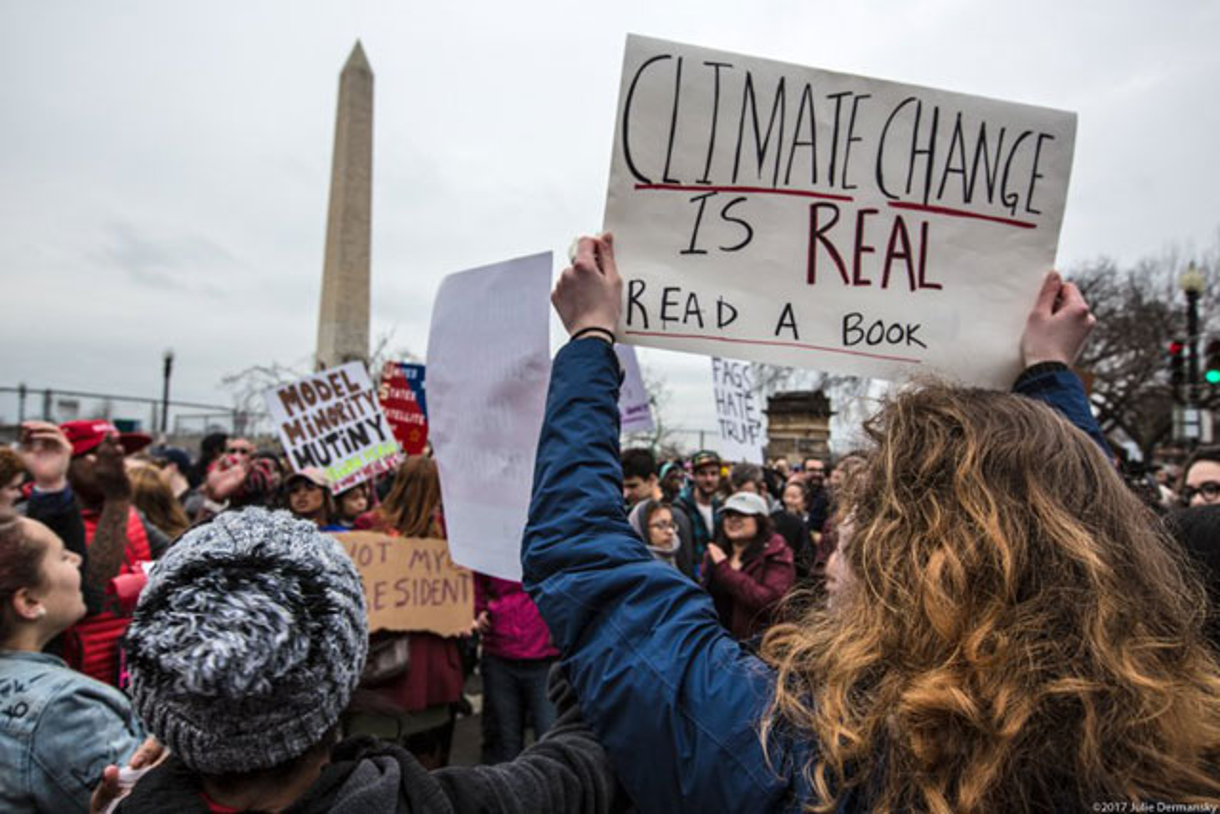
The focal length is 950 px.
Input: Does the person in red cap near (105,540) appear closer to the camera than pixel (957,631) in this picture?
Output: Nope.
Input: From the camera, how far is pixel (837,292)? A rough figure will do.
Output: 217 cm or so.
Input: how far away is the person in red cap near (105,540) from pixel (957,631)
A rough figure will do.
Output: approx 285 cm
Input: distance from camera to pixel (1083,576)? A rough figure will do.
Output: Somewhere near 139 cm.
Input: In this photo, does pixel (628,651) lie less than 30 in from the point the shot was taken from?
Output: Nope.
